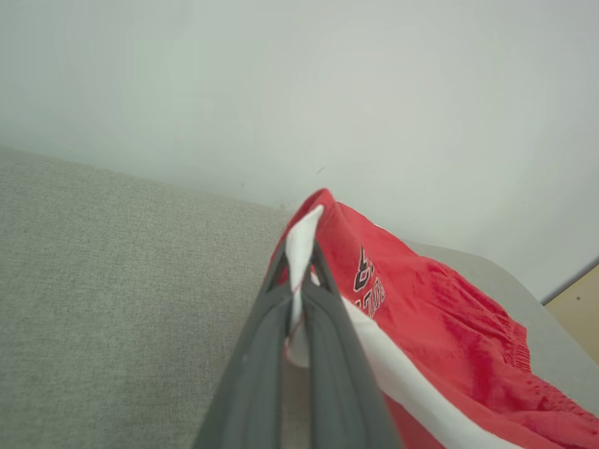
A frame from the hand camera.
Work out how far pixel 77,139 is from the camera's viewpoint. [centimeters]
38.9cm or so.
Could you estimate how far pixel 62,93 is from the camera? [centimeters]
It's roughly 35.1cm from the lens.
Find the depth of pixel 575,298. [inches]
48.4in.
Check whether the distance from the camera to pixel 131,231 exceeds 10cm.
yep
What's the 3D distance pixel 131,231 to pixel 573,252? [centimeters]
Looks like 133.9cm.
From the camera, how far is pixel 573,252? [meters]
Close to 1.034m.
